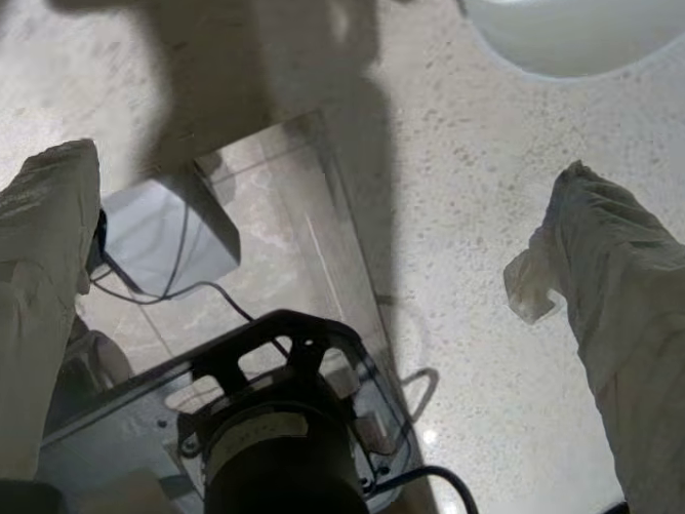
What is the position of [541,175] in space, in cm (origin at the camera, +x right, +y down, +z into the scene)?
(9.2, -3.9, 32.3)

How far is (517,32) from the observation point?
24.3 cm

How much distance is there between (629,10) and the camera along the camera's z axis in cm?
24.4

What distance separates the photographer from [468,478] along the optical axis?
447 millimetres

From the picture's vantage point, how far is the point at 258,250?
302 millimetres

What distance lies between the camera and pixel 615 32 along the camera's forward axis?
0.791 ft

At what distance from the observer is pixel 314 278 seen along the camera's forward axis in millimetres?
319

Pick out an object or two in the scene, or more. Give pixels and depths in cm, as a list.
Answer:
- counter (506, 327): 37.6 cm

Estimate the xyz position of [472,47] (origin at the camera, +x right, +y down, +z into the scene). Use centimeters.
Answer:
(5.1, -8.5, 26.9)

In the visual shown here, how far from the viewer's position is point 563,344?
1.329 feet

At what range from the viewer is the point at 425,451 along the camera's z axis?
16.37 inches
